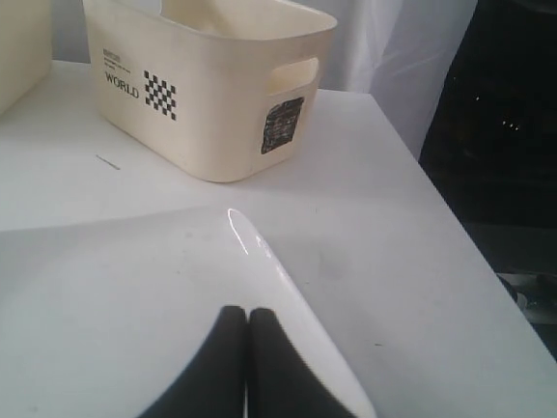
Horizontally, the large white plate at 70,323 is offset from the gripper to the left.
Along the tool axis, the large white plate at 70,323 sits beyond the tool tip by 168 mm.
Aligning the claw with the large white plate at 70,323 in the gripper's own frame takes 113 mm to the left and 106 mm down.
